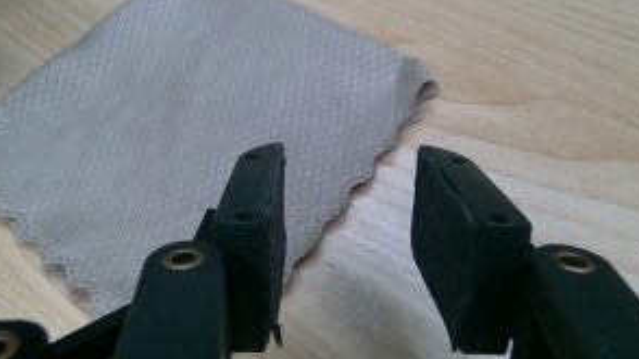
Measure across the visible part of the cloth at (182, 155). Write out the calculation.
Physical size: about 13.3 cm
Edges: (41, 255), (356, 34)
Size in pixels = sqrt((356 - 41)^2 + (255 - 34)^2) = 385 px
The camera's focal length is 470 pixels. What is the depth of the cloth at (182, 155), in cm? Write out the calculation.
Distance from the camera = focal length * physical size / size in pixels = 470 * 13.3 / 385 = 16.2 cm
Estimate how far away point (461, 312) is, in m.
0.074
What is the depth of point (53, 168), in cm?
16.1
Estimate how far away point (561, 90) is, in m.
0.160
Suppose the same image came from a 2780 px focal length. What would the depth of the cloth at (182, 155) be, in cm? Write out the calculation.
Distance from the camera = focal length * physical size / size in pixels = 2780 * 13.3 / 385 = 96.0 cm
